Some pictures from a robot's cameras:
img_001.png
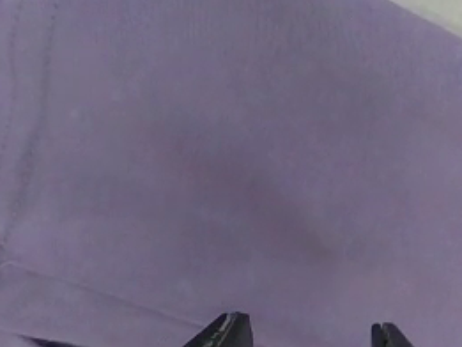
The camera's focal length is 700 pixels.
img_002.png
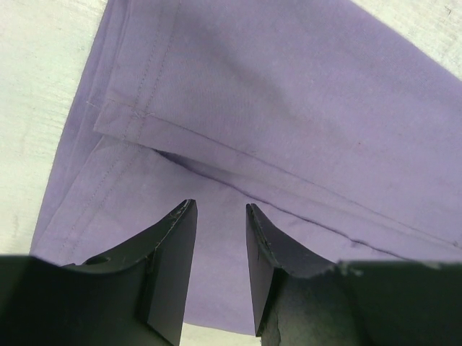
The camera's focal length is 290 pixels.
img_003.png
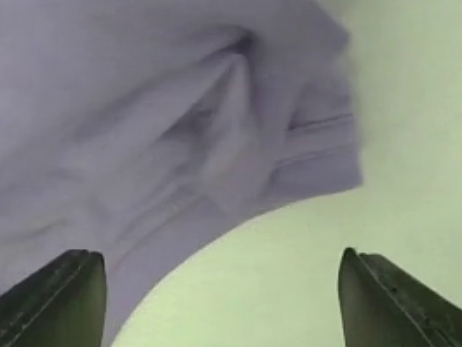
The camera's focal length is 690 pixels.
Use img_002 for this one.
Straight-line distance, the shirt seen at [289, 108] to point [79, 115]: 4.5 in.
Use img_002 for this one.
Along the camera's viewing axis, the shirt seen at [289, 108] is 6.5 in out.
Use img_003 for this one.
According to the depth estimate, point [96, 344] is 5.6 in from the camera.
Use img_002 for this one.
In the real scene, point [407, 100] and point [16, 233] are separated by 10.0 in, point to point.
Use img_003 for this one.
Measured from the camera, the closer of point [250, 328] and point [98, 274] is point [98, 274].
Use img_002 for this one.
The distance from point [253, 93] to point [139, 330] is 5.0 in.
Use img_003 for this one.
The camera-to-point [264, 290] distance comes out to 11.4 in.
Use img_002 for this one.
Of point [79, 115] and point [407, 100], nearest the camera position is point [79, 115].
